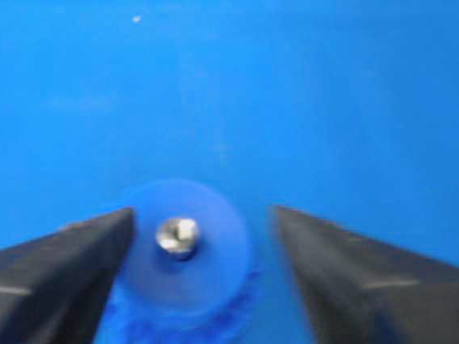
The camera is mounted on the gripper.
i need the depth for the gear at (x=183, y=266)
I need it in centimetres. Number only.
16.5
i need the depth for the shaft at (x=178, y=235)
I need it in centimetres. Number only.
16.2
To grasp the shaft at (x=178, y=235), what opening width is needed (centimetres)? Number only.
1.3
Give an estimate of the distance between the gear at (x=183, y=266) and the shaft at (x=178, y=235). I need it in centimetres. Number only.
1.1
